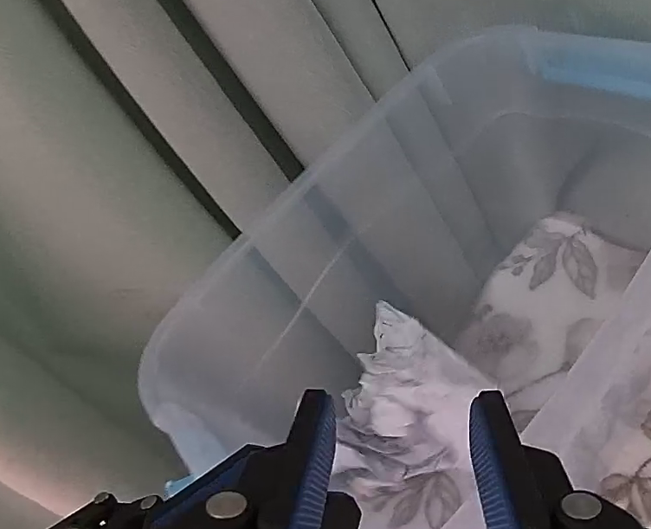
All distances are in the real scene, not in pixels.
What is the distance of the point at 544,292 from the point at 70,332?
0.331 metres

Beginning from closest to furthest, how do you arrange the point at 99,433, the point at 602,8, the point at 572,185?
the point at 602,8
the point at 99,433
the point at 572,185

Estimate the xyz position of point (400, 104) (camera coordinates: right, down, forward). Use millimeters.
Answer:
(44, -98, 313)

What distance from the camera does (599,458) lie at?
0.813ft

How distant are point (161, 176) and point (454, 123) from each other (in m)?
0.189

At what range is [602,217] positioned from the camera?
344mm

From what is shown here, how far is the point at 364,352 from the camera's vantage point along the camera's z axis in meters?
0.341

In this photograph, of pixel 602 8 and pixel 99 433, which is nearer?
pixel 602 8

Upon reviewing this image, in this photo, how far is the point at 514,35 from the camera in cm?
28.7

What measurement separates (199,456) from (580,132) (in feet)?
0.935

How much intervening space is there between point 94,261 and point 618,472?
32.3 centimetres

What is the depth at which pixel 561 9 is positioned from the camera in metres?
0.250

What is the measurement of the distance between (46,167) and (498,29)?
27.1cm

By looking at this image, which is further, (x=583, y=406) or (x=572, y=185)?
(x=572, y=185)

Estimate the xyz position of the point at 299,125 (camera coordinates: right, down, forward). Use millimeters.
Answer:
(-17, -82, 311)

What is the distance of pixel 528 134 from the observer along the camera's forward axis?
33.8 centimetres

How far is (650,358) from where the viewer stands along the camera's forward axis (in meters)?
0.221

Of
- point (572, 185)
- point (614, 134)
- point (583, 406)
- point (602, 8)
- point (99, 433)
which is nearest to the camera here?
point (583, 406)

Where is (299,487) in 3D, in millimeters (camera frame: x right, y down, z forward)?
(-6, 41, 92)

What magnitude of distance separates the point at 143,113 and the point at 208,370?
0.151 m

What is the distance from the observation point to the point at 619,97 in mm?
255

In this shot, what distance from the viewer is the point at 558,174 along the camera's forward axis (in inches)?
13.84
